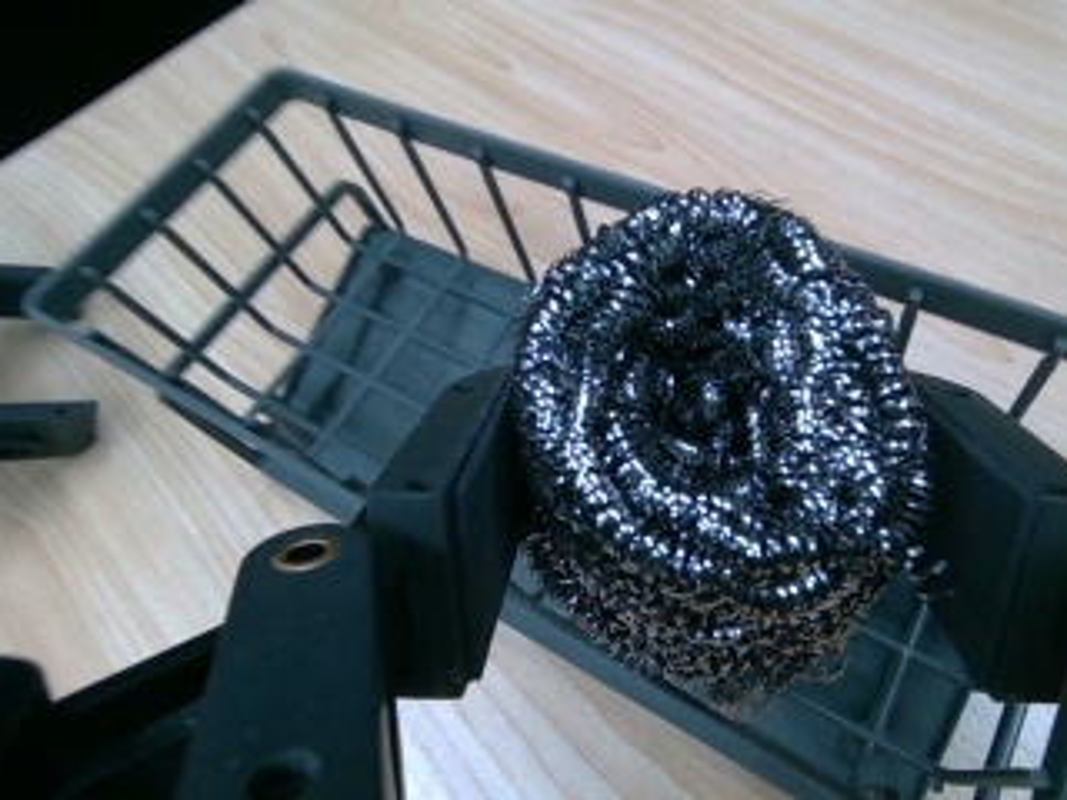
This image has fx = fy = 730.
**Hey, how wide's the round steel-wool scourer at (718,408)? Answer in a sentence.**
The round steel-wool scourer at (718,408) has a width of 4.5cm.

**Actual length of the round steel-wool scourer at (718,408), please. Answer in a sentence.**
The estimate for the length of the round steel-wool scourer at (718,408) is 6.5cm.

